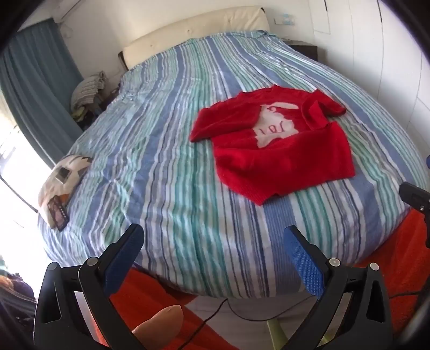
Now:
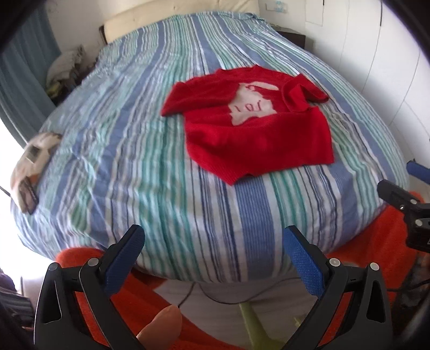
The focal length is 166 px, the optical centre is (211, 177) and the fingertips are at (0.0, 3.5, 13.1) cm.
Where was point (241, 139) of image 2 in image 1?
[267, 161]
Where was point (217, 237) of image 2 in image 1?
[247, 255]
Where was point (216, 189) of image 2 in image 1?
[246, 209]
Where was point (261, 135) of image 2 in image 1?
[285, 155]
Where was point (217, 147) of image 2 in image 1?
[245, 170]
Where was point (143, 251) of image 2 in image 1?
[177, 269]
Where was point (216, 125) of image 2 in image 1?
[242, 149]
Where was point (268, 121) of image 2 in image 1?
[291, 141]
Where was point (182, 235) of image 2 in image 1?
[214, 253]
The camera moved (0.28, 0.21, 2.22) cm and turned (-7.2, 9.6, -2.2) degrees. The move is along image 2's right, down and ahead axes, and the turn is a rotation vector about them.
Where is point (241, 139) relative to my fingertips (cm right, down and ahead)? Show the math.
In image 1: (267, 161)
Lens distortion: small
With the camera's turn undone = (267, 161) rotated by (7.2, -9.6, 2.2) degrees = (239, 142)
Disparity in y = 142 - 139 = 3 px, too small to triangulate
Depth ≈ 31.7 cm
Right of the camera ≈ 5.8 cm
Down from the camera ≈ -7.5 cm
Offset = (right, down, depth) - fingertips = (5.8, -7.5, 31.7) - (0.0, 3.5, 13.1) = (5.8, -11.0, 18.6) cm
Between the fingers? no
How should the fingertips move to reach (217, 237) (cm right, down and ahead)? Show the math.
In image 1: (247, 255)
Lens distortion: small
With the camera's turn undone = (247, 255) rotated by (7.2, -9.6, 2.2) degrees = (215, 230)
Disparity in y = 230 - 237 = -7 px, too small to triangulate
Depth ≈ 26.0 cm
Right of the camera ≈ 1.0 cm
Down from the camera ≈ 9.8 cm
Offset = (right, down, depth) - fingertips = (1.0, 9.8, 26.0) - (0.0, 3.5, 13.1) = (1.0, 6.3, 12.9) cm
Between the fingers? no
